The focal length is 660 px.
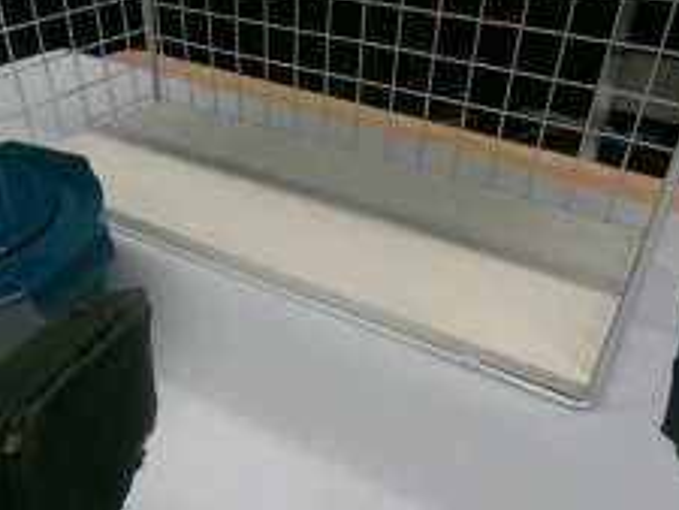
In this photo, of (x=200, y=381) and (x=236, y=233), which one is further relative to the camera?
(x=236, y=233)

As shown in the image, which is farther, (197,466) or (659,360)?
(659,360)

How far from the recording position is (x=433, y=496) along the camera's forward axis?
9.94 inches

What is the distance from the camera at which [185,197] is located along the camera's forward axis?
420 mm

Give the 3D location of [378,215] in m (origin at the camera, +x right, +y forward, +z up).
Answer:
(0.024, 0.408, 0.024)

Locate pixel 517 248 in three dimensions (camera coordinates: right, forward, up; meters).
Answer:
(0.104, 0.383, 0.003)

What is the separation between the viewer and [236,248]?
371 mm

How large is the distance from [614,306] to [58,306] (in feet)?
0.875

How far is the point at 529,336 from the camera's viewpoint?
1.034 feet

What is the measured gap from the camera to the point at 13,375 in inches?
2.90

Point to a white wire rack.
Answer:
[387, 131]

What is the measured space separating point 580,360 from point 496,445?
0.062 m

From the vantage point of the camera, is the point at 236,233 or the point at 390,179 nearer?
the point at 236,233

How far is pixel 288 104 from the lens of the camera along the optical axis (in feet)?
1.878

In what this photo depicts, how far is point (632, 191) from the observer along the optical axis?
1.535 feet

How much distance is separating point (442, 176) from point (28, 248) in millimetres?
278

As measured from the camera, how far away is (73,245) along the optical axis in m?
0.270

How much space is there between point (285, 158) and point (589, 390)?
26.9 centimetres
